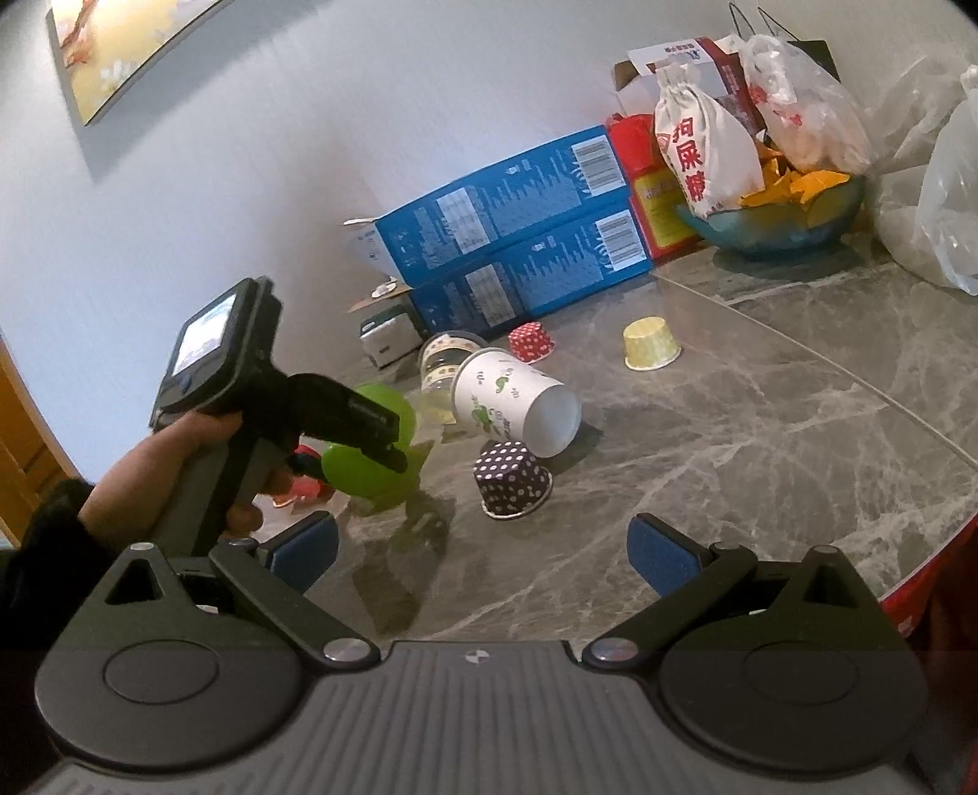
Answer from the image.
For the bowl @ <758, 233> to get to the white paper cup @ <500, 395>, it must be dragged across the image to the left.
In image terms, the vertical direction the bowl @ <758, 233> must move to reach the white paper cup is down.
